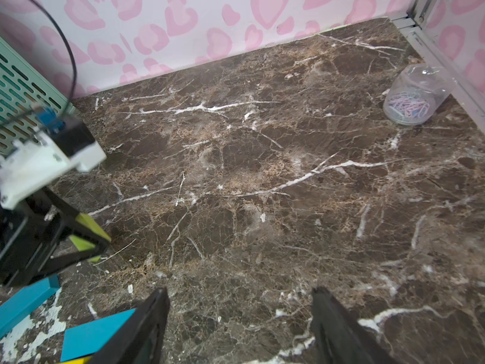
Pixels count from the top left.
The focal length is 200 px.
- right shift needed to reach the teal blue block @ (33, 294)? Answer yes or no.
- No.
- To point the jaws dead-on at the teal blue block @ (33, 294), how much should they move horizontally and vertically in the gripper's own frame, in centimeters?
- Left 27cm; down 16cm.
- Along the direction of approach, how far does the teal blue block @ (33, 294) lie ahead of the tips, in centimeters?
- About 11cm.
